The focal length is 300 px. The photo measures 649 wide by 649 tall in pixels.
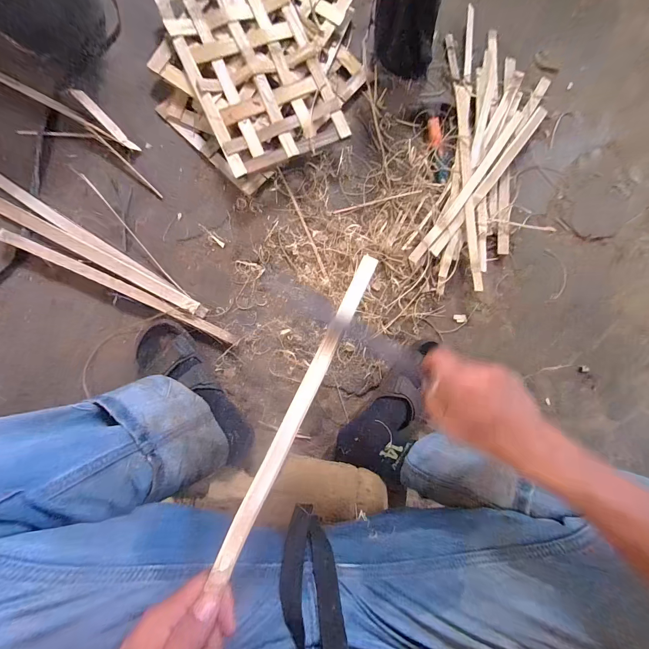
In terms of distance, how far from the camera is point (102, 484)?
0.962ft

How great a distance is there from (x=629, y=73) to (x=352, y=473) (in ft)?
3.637

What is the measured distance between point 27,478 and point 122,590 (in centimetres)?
11.8

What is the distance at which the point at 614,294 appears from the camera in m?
0.685

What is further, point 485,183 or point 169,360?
point 485,183

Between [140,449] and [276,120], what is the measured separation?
55.3 cm

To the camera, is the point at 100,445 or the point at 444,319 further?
the point at 444,319

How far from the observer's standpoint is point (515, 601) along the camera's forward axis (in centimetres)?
29.1

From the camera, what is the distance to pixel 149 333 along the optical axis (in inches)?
20.42

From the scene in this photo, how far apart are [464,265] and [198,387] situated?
567 millimetres

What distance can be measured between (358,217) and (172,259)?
1.180ft

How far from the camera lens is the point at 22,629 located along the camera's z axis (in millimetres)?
202

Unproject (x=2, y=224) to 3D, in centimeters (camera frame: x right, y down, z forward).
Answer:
(-53.2, -16.6, 50.3)

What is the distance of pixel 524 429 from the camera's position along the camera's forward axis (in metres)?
0.268

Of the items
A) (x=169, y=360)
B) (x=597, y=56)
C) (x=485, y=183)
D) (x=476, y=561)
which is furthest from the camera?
(x=597, y=56)

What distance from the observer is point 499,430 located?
26.9cm

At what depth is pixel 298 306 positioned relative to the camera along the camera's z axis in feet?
1.939

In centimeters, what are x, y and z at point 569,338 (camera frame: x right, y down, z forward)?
(55.3, 3.1, 68.7)

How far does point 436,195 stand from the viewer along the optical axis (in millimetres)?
612

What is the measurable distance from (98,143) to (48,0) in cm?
17.4

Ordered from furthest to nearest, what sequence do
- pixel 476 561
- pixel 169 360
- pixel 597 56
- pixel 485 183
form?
pixel 597 56
pixel 485 183
pixel 169 360
pixel 476 561

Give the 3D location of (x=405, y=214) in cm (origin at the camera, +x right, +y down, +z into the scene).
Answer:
(16.4, -22.2, 61.5)

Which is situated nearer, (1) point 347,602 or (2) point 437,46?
(1) point 347,602
